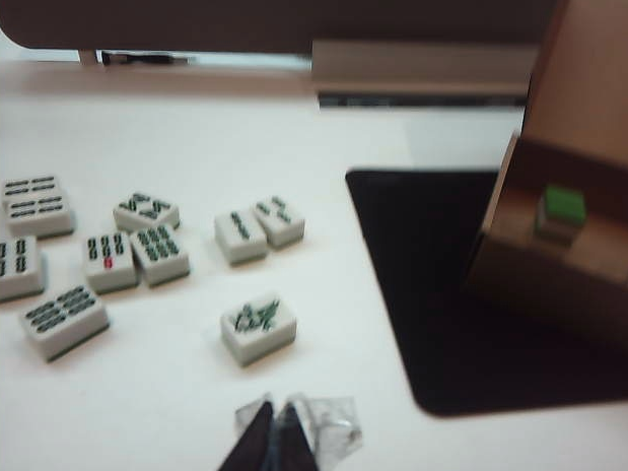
<question>How much deeper does the point at (526, 85) sit in the image than the point at (509, 220)? A rough figure will do. Write numbers in words.</question>
<answer>twenty-nine centimetres</answer>
<question>What's the camera depth reading for the point at (206, 427)? A rough figure will do. Write numbers in words.</question>
<answer>twenty-seven centimetres</answer>
<question>Can you tell if the point at (160, 386) is more than 60 centimetres away from the camera? Write 1 for yes and 0 for no.</question>
<answer>0</answer>
<question>Give me the range from the camera to the point at (591, 436). A rough figure will do. Write numbers in words.</question>
<answer>twenty-nine centimetres</answer>
<question>From the viewpoint of this shot, is the point at (269, 182) under 20 centimetres away? Write 1 for yes and 0 for no.</question>
<answer>0</answer>
<question>What's the camera depth reading for the point at (449, 274)? A rough figure will do. Write numbers in words.</question>
<answer>thirty-nine centimetres</answer>
